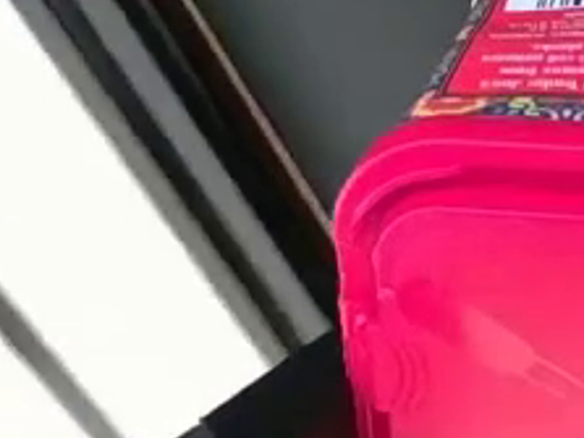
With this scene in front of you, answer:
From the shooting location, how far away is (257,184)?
0.175 meters

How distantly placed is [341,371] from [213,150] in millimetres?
90

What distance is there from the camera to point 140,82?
165 mm

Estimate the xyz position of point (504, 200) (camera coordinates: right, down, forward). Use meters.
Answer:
(0.017, -0.001, 0.067)

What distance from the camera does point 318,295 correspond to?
0.586 ft

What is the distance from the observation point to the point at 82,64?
0.547 feet

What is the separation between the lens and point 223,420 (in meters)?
0.077

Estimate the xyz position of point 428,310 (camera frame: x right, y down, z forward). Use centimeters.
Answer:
(1.2, 0.8, 7.3)

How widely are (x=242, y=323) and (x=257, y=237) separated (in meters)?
0.021

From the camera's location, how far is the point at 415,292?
0.073m

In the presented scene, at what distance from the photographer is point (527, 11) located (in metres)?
0.096

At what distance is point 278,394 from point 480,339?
0.065ft

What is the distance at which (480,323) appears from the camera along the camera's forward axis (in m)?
0.072

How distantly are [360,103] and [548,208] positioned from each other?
107 mm

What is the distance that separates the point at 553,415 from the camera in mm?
73

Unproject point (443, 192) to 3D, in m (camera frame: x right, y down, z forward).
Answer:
(0.012, -0.002, 0.069)

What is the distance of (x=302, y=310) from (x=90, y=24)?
6.7cm
